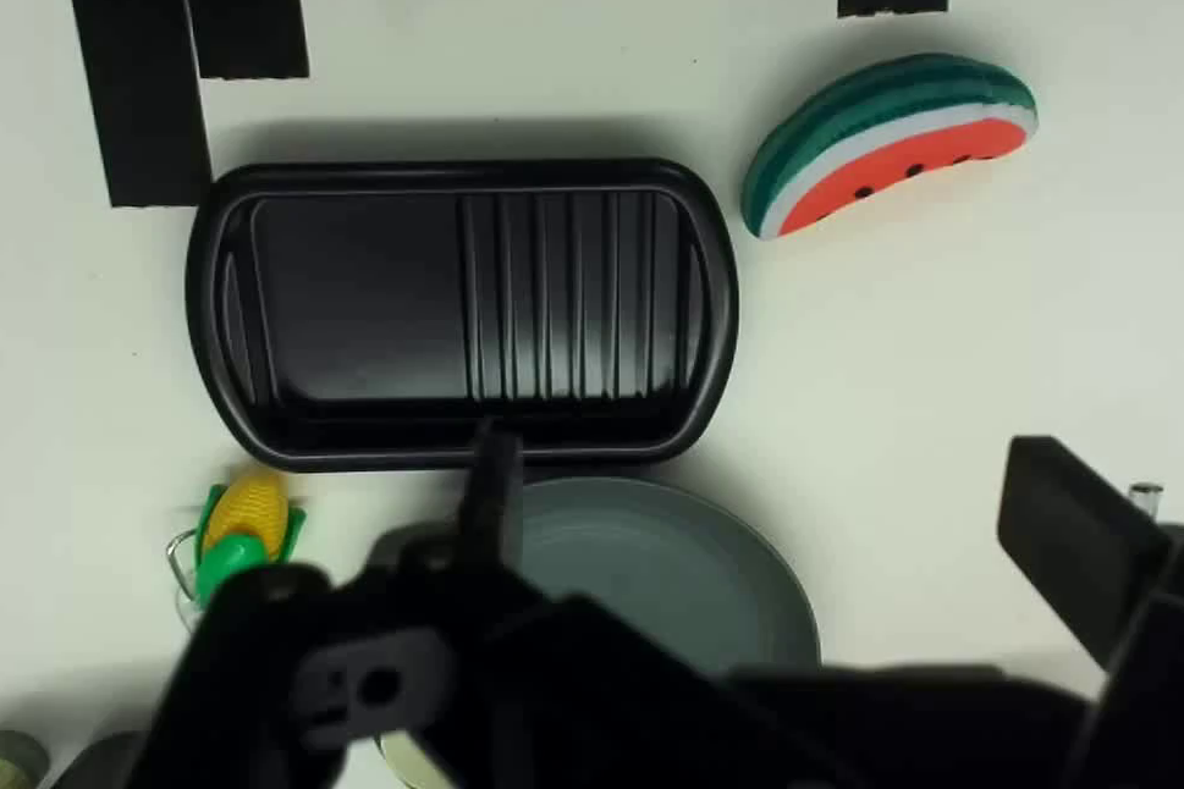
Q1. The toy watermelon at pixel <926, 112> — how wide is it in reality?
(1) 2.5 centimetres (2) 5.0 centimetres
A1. 2

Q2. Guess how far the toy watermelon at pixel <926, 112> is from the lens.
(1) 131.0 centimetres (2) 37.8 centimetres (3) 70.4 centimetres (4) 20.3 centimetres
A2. 2

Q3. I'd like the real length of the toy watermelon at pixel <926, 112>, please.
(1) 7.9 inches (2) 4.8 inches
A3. 2

